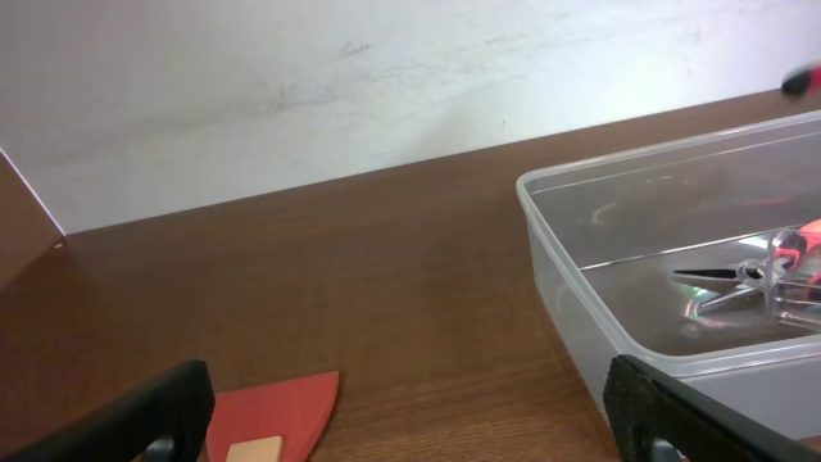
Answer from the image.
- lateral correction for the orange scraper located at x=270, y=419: left
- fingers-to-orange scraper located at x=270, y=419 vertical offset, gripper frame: 16.8 cm down
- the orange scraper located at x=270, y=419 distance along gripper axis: 12.8 cm
